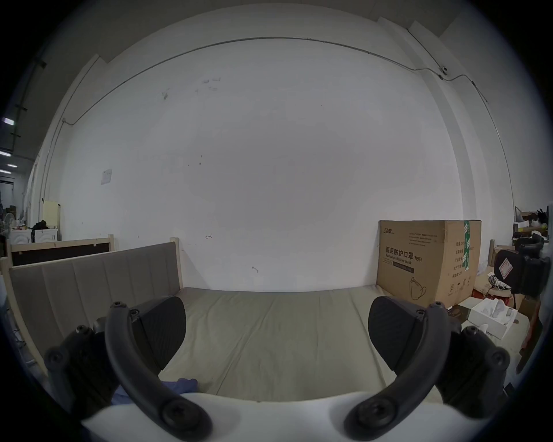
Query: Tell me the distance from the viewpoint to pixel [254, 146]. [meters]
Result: 1.111 meters
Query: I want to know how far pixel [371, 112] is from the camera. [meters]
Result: 1.092 meters
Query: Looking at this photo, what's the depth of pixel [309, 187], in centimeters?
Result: 110.7 centimeters
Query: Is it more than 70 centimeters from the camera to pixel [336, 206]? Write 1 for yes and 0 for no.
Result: 1
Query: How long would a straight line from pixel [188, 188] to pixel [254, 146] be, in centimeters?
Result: 58.5 centimeters
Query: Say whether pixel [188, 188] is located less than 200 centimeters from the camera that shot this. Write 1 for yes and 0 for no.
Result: 1
